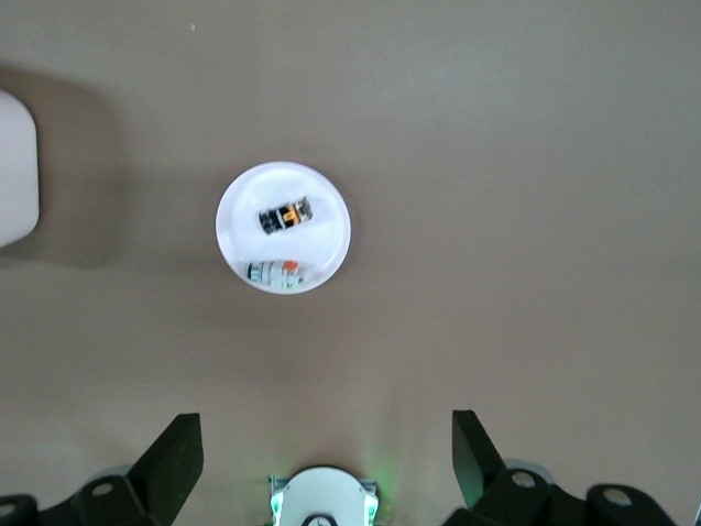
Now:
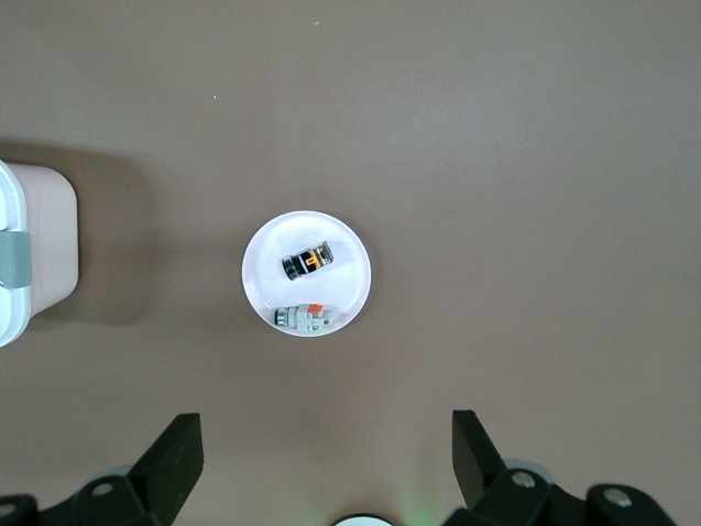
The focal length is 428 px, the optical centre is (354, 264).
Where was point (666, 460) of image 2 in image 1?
[616, 431]
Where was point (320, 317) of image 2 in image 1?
[295, 274]
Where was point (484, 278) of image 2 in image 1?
[465, 247]
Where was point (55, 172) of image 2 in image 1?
[10, 96]
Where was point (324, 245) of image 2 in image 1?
[303, 201]
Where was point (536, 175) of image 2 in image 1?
[530, 145]
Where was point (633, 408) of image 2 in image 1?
[593, 383]
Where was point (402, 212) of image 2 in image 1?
[387, 172]
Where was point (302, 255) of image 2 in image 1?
[280, 210]
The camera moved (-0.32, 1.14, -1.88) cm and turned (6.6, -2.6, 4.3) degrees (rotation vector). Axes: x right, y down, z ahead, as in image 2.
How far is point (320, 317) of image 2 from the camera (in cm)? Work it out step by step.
Same point in image 1: (295, 274)
Lens distortion: small
Without the rotation = (295, 274) rotated by (-6.6, 2.6, -4.3) degrees = (317, 327)
Disparity in y = 327 − 317 = 10 px
Pixels from centre = 327 − 264 = 63 px
Depth = (focal length × move down − pixels from centre × move ahead) / disparity = (428 × 1.14 − 63 × (-1.88)) / 10 = (487.92 − (-118.44)) / 10 = 606.36 / 10 = 60.6 cm
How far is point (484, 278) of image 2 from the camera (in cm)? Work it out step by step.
Same point in image 1: (465, 247)
Lens distortion: small
Without the rotation = (465, 247) rotated by (-6.6, 2.6, -4.3) degrees = (486, 287)
Disparity in y = 287 − 278 = 9 px, too small to triangulate
Depth by eye ≈ 61.7 cm
